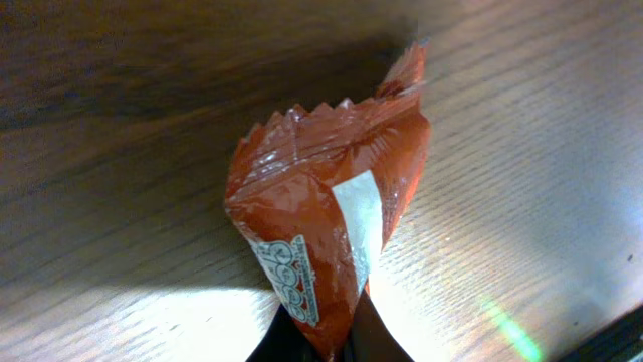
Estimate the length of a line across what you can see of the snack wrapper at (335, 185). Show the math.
True size ≈ 3.8 cm
Edge pixels: (240, 140), (401, 216)
Size in pixels = √((401 - 240)² + (216 - 140)²) = 178 px
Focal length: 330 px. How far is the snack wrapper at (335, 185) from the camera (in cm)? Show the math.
Depth = focal length · true size / size in pixels = 330 · 3.8 / 178 = 7.0 cm
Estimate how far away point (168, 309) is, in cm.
8.3
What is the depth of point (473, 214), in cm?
11.8
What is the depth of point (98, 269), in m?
0.07
